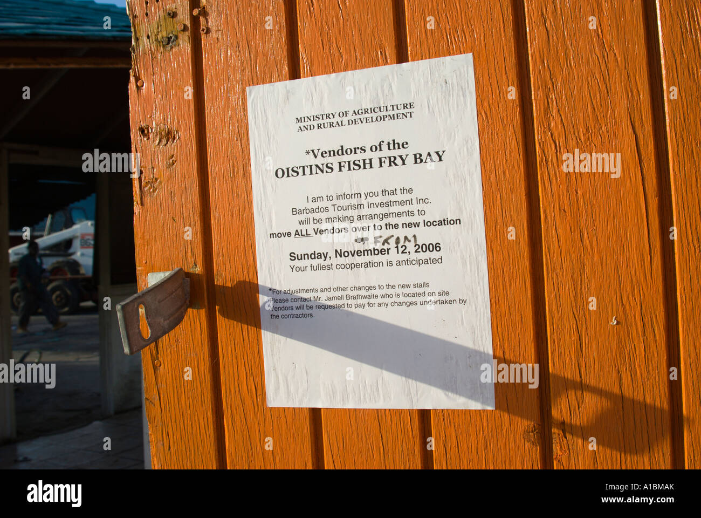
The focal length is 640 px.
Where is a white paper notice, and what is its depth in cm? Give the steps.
Pixel: (371, 239)
Edges: (362, 71), (382, 408)
Size in the image = √((382 - 362)² + (408 - 71)²) = 338 px
Real size ≈ 26.9 cm
Depth = focal length · real size / size in the image = 640 · 26.9 / 338 = 50.9 cm
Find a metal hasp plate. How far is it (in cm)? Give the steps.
Pixel: (156, 309)
Edges: (123, 344), (184, 272)
Size in the image = √((184 - 123)² + (344 - 272)²) = 94 px
Real size ≈ 7.6 cm
Depth = focal length · real size / size in the image = 640 · 7.6 / 94 = 51.7 cm
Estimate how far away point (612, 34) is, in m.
0.477
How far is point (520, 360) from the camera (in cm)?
49.3
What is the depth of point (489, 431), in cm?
50.2
